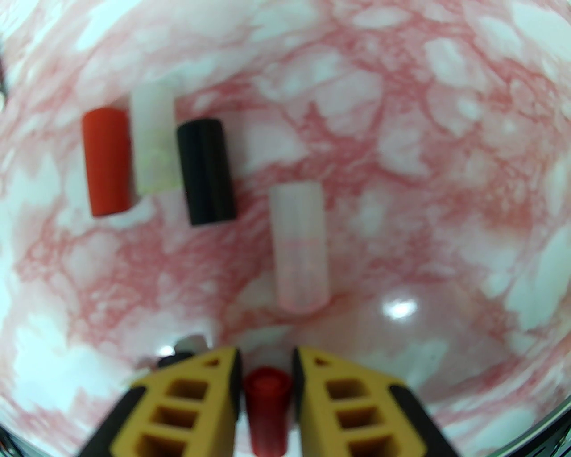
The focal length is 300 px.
**Question:** If this image loads line by line from the top down, which of the translucent cap at pixel (299, 245) or the black cap at pixel (205, 172) appears on screen first?
**Answer:** The black cap.

**Question:** After turning this image a quarter turn counterclockwise, is the black cap at pixel (205, 172) above or below the translucent cap at pixel (299, 245)?
**Answer:** Below.

**Question:** If the translucent cap at pixel (299, 245) slid steadily rightward across the picture while the white cap at pixel (154, 138) stayed put, would their side-to-side gap shrink at first?
**Answer:** No.

**Question:** If y grows downward from the top of the photo, does the translucent cap at pixel (299, 245) have a smaller y than the white cap at pixel (154, 138)?
**Answer:** No.

**Question:** Suppose someone exchanges the positions of the red pen cap at pixel (268, 401) and the white cap at pixel (154, 138); where would the red pen cap at pixel (268, 401) sit relative to the white cap at pixel (154, 138) in the photo, left or right?
**Answer:** Left.

